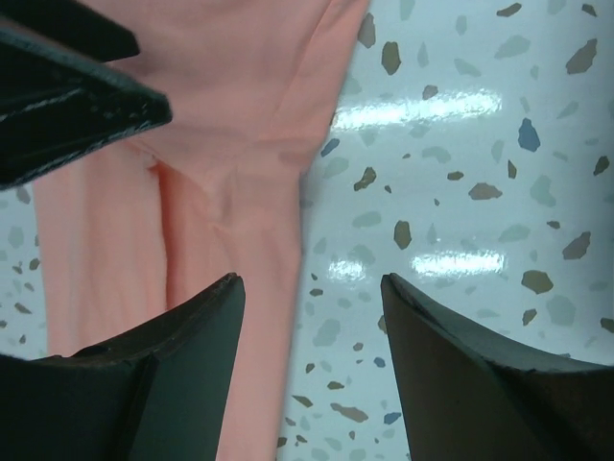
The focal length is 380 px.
Q: Please report the distance between the lens and the surface at <174, 429>.
A: Roughly 0.078 meters from the viewpoint.
Q: Give me the depth of the surface at <489, 416>.
A: Estimated at 0.060 meters.
Q: 0.45 meters: is the surface at <249, 419> farther than that from the camera? Write 1 for yes and 0 for no.
A: 0
Q: Between the surface at <426, 31> and the surface at <111, 82>, what's closest to the camera?
A: It's the surface at <111, 82>.
Q: Depth of the surface at <597, 137> from the viewer?
A: Close to 0.237 meters.
Q: Checking: how far is the surface at <554, 252> from my camera right now?
A: The depth is 0.255 meters.
